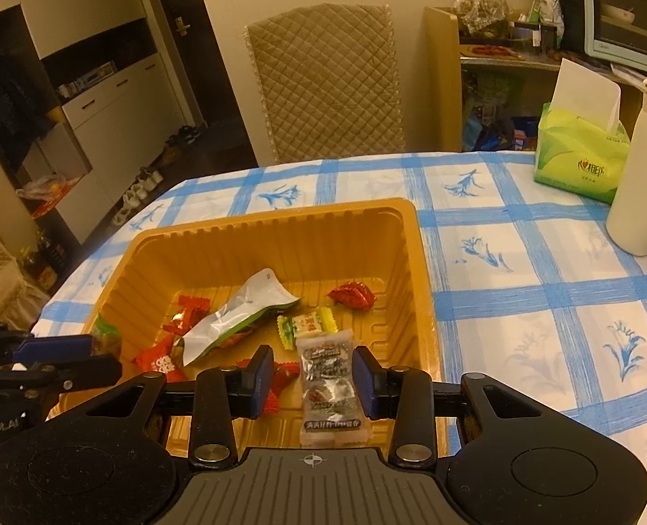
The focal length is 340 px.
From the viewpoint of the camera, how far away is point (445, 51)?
2.435 ft

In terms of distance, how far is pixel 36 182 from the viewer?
5.243 feet

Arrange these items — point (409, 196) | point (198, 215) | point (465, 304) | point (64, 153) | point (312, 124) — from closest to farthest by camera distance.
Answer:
point (465, 304), point (409, 196), point (198, 215), point (312, 124), point (64, 153)

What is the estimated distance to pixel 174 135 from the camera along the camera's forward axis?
2.638m

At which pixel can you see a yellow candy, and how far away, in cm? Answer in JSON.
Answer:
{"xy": [308, 326], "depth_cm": 26.6}

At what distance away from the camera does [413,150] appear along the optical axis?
1.230 meters

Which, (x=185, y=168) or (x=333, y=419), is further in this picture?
(x=185, y=168)

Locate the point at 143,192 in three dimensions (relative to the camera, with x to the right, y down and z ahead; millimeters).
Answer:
(-1243, -493, 2119)

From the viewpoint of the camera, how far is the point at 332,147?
41.90 inches

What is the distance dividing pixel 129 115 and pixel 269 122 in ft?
5.823

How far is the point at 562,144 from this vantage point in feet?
1.027

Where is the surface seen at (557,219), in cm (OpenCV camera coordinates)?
(25.9, -4.9, 31.5)

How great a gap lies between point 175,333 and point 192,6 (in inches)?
120.94

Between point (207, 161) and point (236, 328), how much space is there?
2.424 metres

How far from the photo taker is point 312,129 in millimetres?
1029

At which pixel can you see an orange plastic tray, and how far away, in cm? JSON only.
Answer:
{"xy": [266, 228], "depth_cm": 29.4}

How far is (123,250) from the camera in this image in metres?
0.426

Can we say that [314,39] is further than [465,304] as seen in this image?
Yes

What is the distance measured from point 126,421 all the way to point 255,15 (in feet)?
4.196

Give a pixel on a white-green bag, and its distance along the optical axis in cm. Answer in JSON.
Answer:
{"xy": [239, 316], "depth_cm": 27.2}
